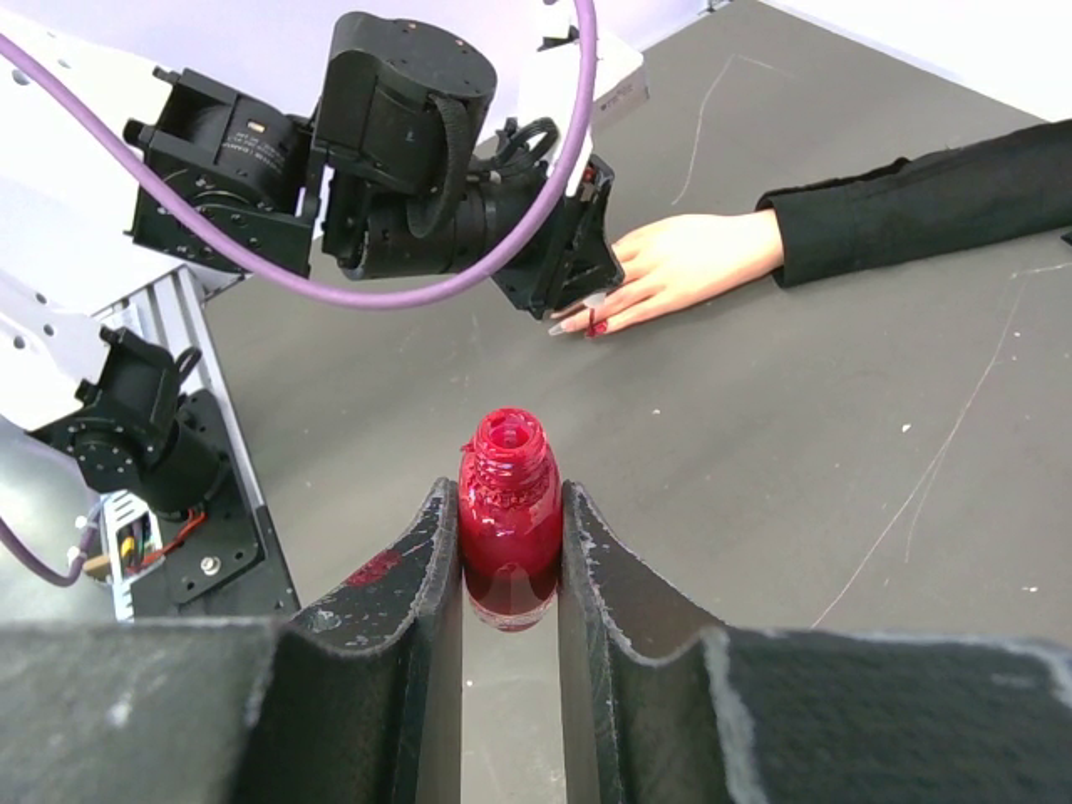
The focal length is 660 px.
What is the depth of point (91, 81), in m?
0.269
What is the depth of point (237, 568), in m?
0.476
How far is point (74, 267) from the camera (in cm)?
67.4
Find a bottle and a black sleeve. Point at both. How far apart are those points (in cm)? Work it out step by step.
Bottle: at (508, 478), depth ≈ 11.4 cm
Black sleeve: at (1002, 188), depth ≈ 46.2 cm
Difference in the image plane ≈ 37.7 cm
Depth difference = 46.2 − 11.4 = 34.8 cm
Distance = √(difference in the image plane² + depth difference²) = √(37.7² + 34.8²) = 51.3 cm
